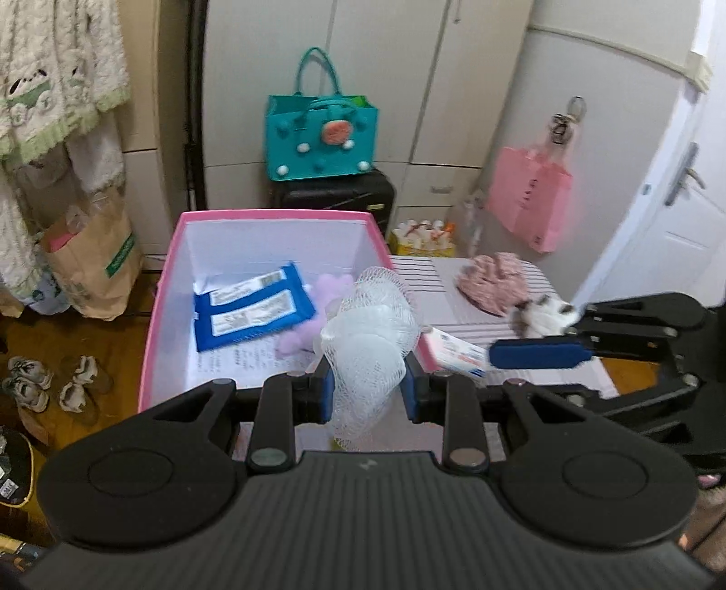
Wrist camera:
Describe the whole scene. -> A black gripper holds a white mesh bundle above a white bin with a pink rim, which has a blue and white packet inside. Around it are a striped surface with a few items on it, pale cabinets, bags and a white door. Clothes hang on the left, with shoes on the wooden floor below them.
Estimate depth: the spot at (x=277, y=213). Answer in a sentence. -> Relative to the camera, the spot at (x=277, y=213) sits at a depth of 13.1 in.
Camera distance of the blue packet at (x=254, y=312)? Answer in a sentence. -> The distance between the lens and the blue packet at (x=254, y=312) is 13.1 in.
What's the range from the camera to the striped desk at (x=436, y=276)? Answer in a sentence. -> By my estimate, the striped desk at (x=436, y=276) is 18.9 in from the camera.
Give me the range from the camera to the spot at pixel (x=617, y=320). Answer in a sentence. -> The spot at pixel (x=617, y=320) appears at a camera distance of 6.2 in.
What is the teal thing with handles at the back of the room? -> It is a teal handbag with a round decoration on its front.
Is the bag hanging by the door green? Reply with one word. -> Pink.
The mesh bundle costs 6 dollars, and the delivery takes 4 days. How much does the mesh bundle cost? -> 6 dollars.
